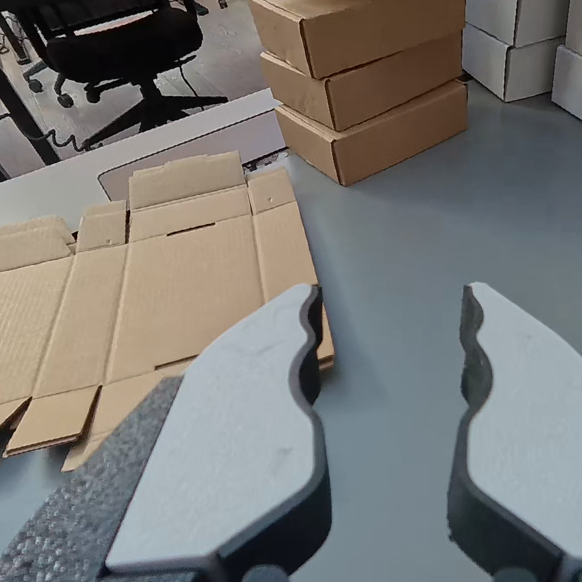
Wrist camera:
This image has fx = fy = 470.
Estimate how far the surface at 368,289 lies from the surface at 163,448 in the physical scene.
I get 26.1 centimetres.
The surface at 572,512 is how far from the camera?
The surface at 572,512 sits about 5.7 centimetres away.
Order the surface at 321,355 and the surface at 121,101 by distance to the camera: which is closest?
the surface at 321,355
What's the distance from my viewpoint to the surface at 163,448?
It's about 8.1 centimetres away.
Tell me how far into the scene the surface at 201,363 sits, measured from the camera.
I'd estimate 10.0 centimetres.
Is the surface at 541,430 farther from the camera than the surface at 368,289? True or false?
False.
